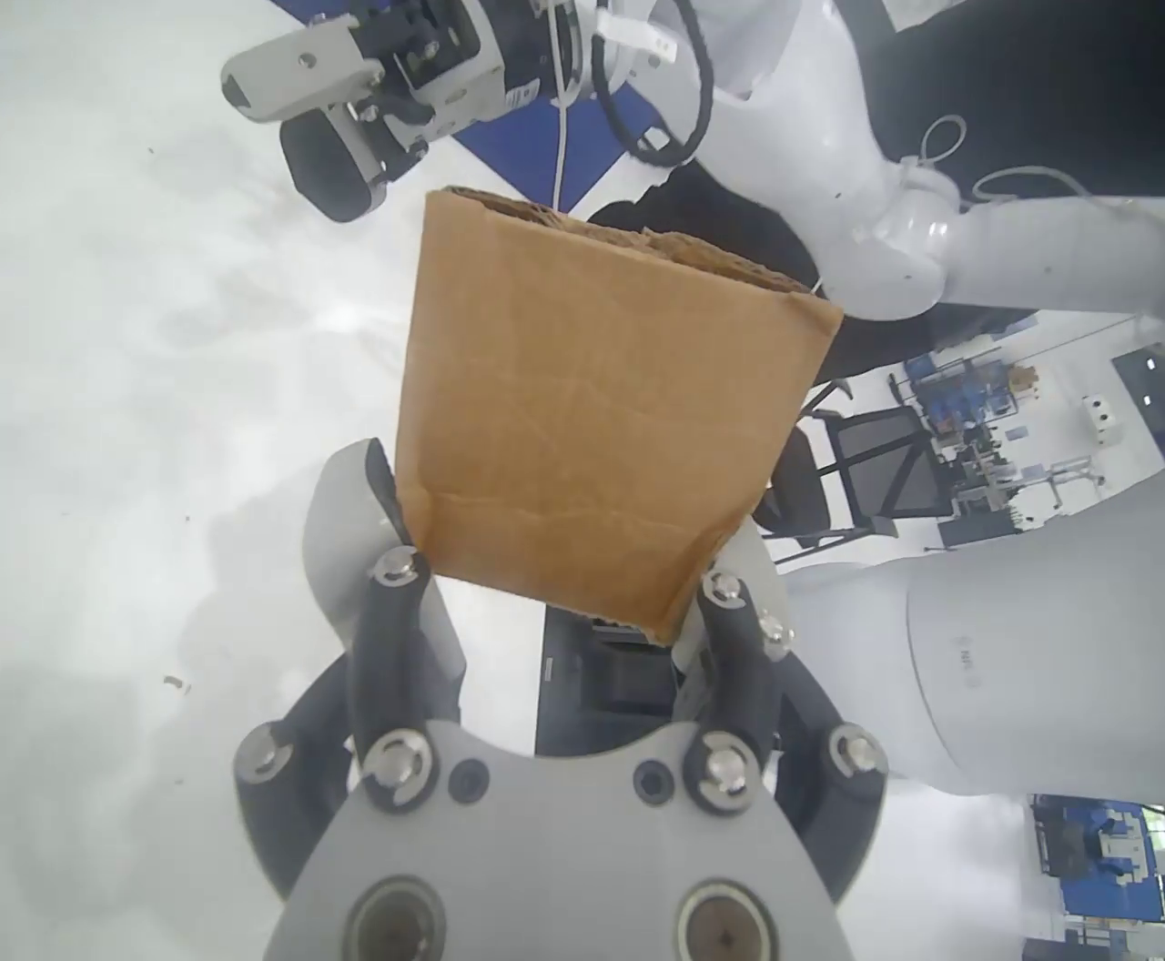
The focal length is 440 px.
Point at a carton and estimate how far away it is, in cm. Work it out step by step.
Position in the image: (599, 410)
Edges: (406, 354), (770, 472)
Size in pixels = √((770 - 406)² + (472 - 354)²) = 383 px
Real size ≈ 7.7 cm
Distance from the camera = focal length · real size / size in pixels = 440 · 7.7 / 383 = 8.8 cm
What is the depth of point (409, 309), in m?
0.34
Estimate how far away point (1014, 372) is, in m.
3.86
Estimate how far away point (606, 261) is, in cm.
7.6
